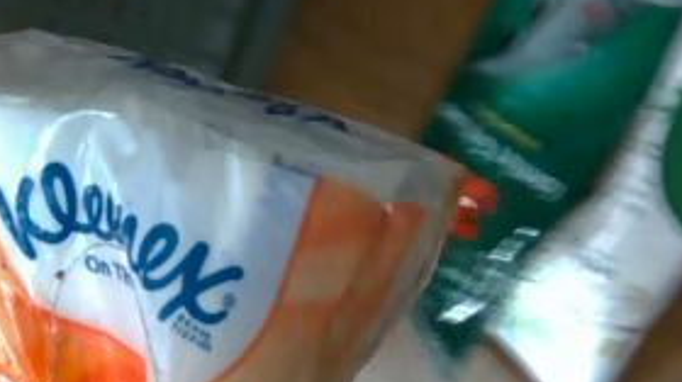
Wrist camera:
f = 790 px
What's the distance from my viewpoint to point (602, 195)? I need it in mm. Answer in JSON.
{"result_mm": 360}
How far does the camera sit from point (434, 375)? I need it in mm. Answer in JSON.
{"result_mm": 446}
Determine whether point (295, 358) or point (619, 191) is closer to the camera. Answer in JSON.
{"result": "point (295, 358)"}
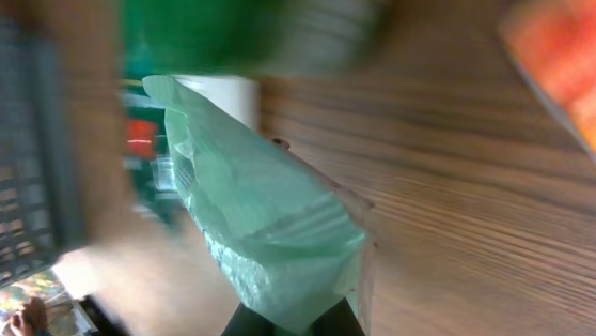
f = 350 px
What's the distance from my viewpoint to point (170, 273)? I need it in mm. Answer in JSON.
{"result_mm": 335}
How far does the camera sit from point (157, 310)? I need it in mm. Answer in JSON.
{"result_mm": 373}
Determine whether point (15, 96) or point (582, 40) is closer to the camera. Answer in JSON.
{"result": "point (582, 40)"}
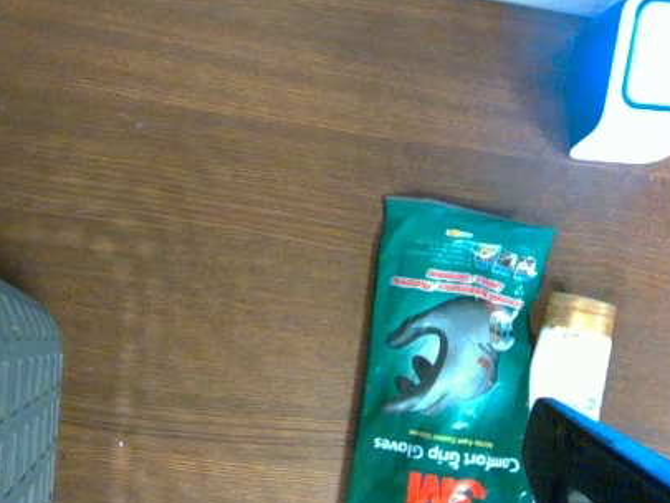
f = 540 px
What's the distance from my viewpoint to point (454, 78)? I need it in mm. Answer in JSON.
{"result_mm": 501}
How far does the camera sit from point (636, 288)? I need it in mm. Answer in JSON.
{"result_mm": 508}
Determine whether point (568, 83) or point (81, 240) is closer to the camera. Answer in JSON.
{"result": "point (81, 240)"}
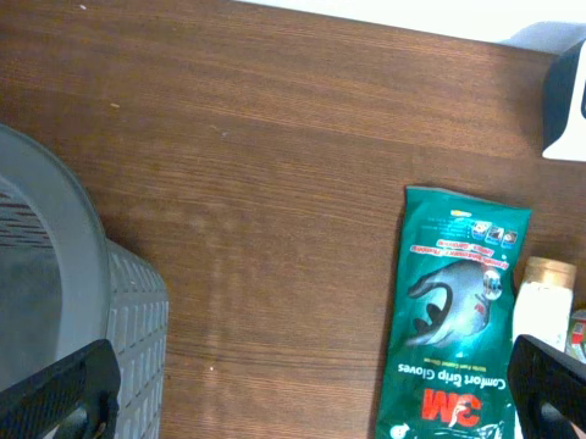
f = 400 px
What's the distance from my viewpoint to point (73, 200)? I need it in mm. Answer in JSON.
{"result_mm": 159}
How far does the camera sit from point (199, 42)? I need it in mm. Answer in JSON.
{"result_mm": 477}
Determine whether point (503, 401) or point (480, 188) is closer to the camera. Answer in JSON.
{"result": "point (503, 401)"}
